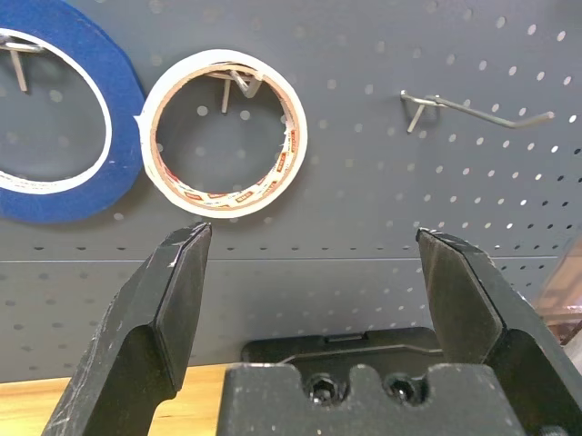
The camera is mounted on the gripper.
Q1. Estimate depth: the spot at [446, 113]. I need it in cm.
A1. 24.5 cm

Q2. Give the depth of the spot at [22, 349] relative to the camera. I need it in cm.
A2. 26.6 cm

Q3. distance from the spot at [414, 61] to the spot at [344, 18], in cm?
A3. 5.3 cm

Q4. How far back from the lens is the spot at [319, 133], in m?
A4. 0.232 m

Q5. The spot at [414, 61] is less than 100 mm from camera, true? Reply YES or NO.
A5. NO

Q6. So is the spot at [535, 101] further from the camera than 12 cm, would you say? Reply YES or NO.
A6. YES

